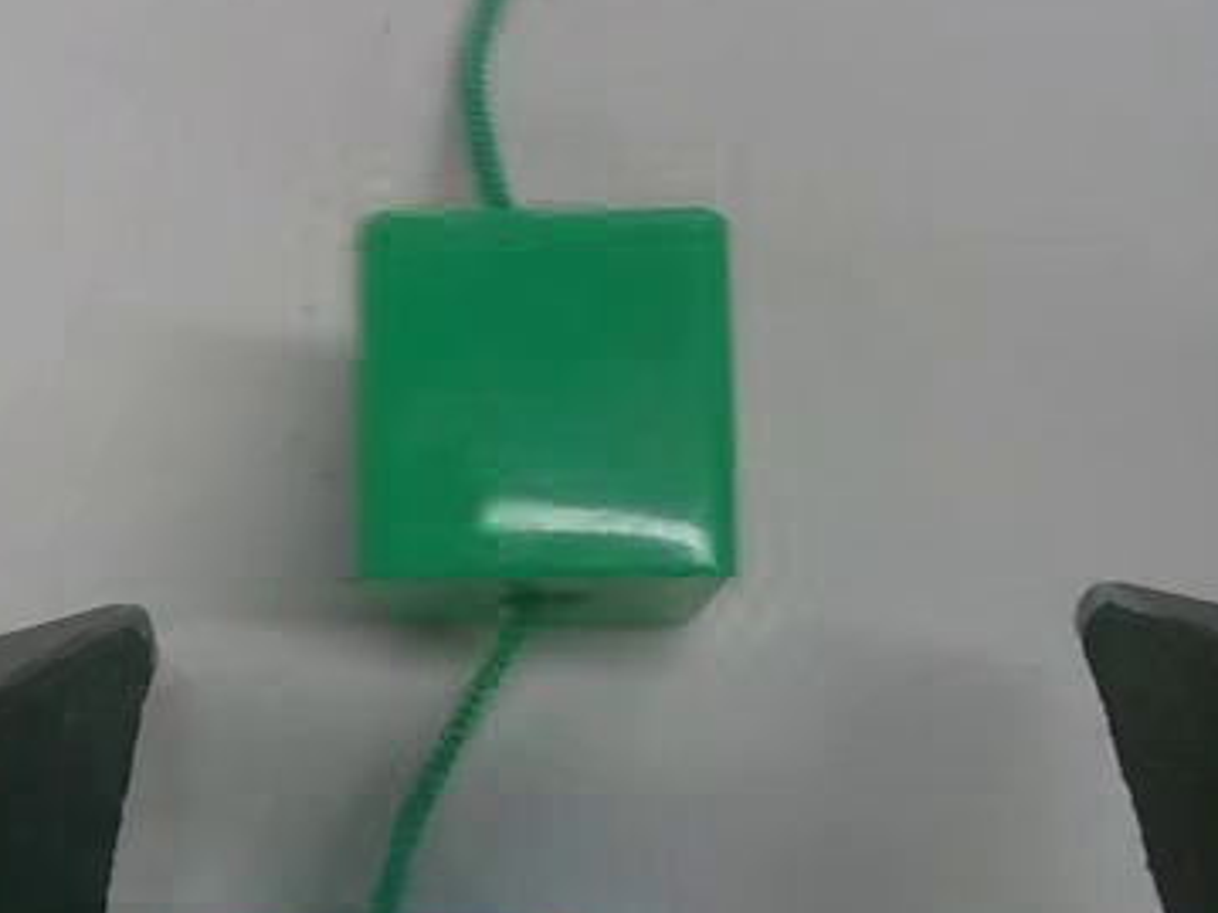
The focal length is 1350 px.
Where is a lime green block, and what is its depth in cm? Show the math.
Location: (547, 351)
Edges: (361, 417), (731, 417)
Apparent span = 731 - 361 = 370 px
Real span ≈ 2.7 cm
Distance = focal length × real span / apparent span = 1350 × 2.7 / 370 = 9.9 cm
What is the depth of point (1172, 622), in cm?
8.9
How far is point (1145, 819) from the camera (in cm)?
9.5
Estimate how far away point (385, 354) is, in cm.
10.0
